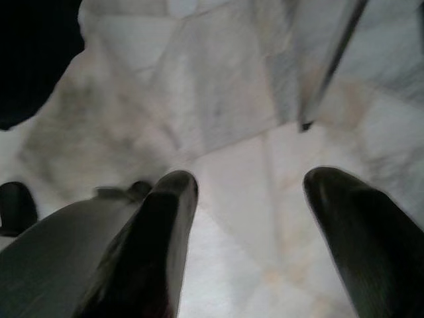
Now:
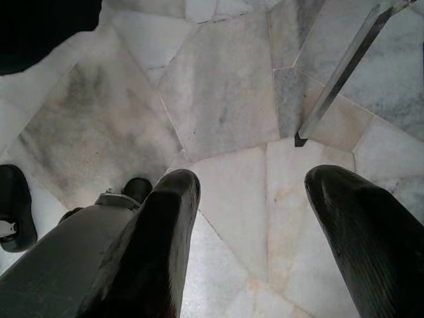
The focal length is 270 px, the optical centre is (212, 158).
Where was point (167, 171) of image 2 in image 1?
[165, 173]
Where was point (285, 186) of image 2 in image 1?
[291, 173]
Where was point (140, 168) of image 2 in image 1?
[141, 171]
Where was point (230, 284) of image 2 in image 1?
[246, 279]
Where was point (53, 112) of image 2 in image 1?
[49, 126]
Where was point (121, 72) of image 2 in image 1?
[111, 78]
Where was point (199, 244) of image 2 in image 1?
[209, 242]
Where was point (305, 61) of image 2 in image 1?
[296, 42]
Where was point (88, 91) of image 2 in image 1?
[80, 101]
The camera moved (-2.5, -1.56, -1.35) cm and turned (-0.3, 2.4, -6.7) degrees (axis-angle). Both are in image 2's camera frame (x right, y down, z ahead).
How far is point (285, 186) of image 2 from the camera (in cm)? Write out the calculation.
In image 1: (291, 173)
Lens distortion: small
With the camera's turn undone = (291, 173) rotated by (0.3, -2.4, 6.7) degrees = (277, 180)
Disparity in x = 277 − 285 = -8 px, too small to triangulate
Depth ≈ 65.9 cm
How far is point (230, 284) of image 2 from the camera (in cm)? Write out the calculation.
In image 1: (246, 279)
Lens distortion: small
With the camera's turn undone = (246, 279) rotated by (0.3, -2.4, 6.7) degrees = (220, 279)
Disparity in x = 220 − 230 = -10 px
Pixels from centre = 220 − 212 = 8 px
Depth = (focal length × move right − pixels from centre × move ahead) ÷ disparity = (270 × (-2.5) − 8 × (-1.35)) ÷ (-10) = (-675 − (-10.8)) ÷ (-10) = -664.2 ÷ (-10) = 66.4 cm
